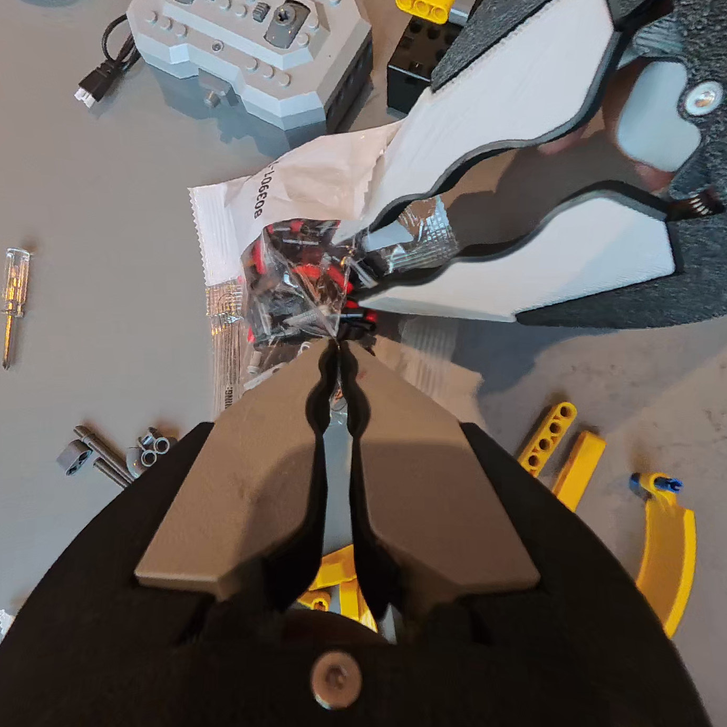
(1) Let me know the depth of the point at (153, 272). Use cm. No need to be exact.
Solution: 21 centimetres
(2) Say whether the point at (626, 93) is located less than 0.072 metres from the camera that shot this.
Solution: no
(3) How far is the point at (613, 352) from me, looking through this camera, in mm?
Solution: 188 millimetres
